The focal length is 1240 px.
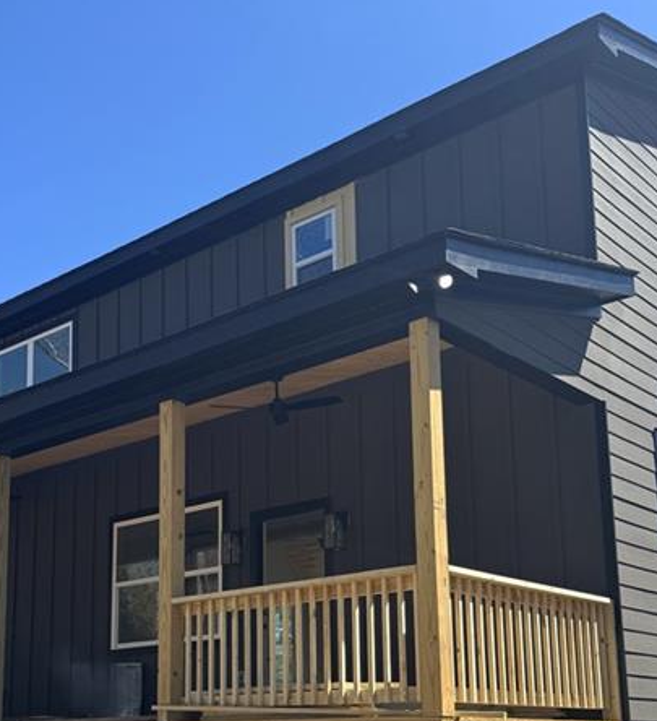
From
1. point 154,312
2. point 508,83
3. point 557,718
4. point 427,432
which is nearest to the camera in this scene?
point 427,432

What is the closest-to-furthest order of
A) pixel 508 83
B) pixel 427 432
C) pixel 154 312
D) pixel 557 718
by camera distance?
1. pixel 427 432
2. pixel 557 718
3. pixel 508 83
4. pixel 154 312

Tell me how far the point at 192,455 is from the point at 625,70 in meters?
5.59

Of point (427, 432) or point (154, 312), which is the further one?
point (154, 312)

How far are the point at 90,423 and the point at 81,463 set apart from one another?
3.63 meters

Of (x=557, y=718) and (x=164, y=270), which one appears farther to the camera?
(x=164, y=270)

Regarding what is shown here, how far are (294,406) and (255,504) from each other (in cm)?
181

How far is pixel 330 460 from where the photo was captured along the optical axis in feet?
37.6

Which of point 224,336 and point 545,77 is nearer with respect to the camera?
point 224,336

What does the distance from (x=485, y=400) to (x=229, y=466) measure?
3.10m

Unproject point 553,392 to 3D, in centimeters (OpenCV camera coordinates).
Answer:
(172, 24, 958)

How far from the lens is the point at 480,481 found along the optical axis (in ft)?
34.0

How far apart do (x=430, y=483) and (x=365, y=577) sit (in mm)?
792

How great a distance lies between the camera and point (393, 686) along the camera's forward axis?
776 centimetres

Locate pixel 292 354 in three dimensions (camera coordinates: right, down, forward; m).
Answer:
(-0.26, -0.04, 8.92)

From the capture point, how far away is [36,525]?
48.0ft

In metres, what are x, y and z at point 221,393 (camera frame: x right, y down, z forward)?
(-0.83, 0.26, 9.59)

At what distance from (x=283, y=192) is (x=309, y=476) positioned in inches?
122

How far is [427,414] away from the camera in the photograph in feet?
25.5

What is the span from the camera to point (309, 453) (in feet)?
38.2

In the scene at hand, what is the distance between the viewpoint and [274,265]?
1299 cm

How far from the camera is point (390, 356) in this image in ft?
32.4

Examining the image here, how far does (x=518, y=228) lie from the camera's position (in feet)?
35.4
